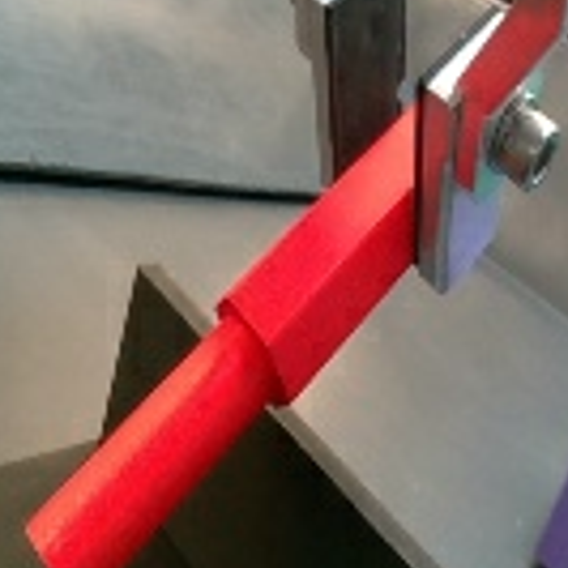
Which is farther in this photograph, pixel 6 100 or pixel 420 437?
pixel 6 100

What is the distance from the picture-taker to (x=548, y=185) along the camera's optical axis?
52.3 centimetres

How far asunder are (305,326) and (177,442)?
2.9 centimetres

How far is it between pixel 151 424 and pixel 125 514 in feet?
0.042

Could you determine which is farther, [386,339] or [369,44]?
[386,339]

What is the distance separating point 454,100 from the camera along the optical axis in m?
0.112

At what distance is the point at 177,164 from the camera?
0.379 meters

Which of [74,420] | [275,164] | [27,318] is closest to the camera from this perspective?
[74,420]

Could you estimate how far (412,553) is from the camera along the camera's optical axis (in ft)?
0.420

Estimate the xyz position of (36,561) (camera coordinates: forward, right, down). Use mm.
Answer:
(153, -55, 47)

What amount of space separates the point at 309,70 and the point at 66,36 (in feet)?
0.645

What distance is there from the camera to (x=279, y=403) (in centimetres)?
13.6

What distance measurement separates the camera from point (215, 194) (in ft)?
1.331

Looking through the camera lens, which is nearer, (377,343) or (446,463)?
(446,463)

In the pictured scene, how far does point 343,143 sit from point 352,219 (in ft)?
0.068

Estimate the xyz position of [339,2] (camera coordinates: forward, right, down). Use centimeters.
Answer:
(13.2, 1.1, -4.1)

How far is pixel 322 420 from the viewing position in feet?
0.851

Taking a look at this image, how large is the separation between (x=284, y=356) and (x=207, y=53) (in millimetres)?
315

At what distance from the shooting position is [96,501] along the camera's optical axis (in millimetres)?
120

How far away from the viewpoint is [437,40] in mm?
588

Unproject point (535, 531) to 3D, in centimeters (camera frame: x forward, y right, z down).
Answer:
(25.4, 10.1, 7.5)

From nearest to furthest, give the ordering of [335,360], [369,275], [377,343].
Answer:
[369,275], [335,360], [377,343]

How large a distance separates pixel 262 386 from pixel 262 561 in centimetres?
3.8
